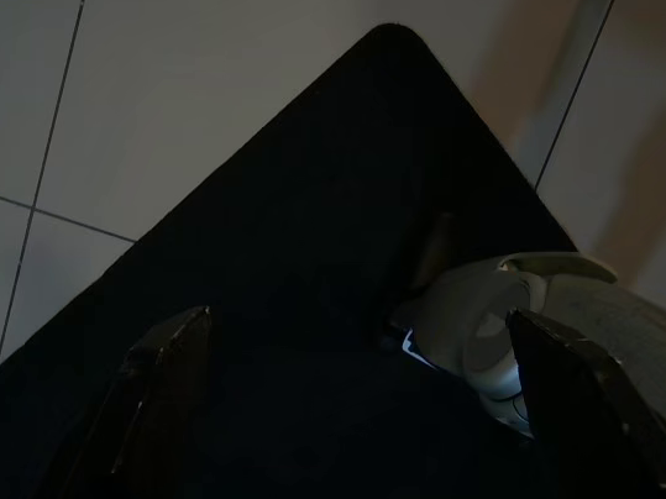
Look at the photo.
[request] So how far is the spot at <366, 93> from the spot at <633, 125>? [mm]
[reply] 344
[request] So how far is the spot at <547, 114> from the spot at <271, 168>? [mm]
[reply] 346
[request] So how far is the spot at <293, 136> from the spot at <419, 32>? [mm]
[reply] 190
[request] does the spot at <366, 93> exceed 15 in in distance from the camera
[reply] Yes.
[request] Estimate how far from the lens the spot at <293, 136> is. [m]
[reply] 0.578
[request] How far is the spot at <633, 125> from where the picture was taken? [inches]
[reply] 24.8
